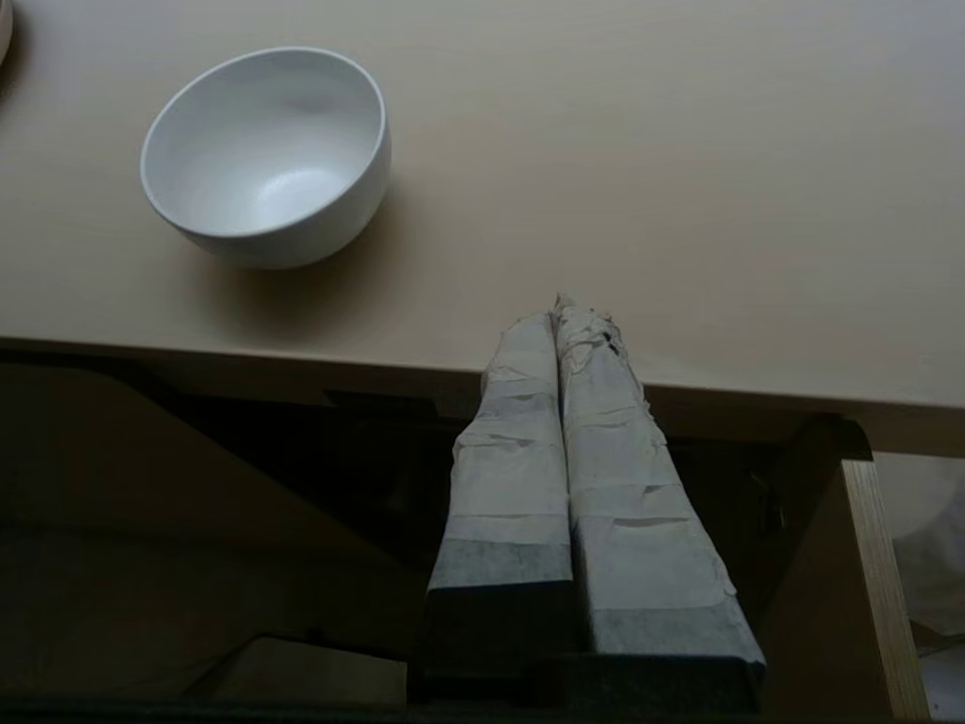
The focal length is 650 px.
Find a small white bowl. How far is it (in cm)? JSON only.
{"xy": [269, 144], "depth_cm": 35.3}
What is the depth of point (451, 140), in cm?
36.2
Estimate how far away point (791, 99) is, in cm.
35.6
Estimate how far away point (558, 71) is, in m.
0.38
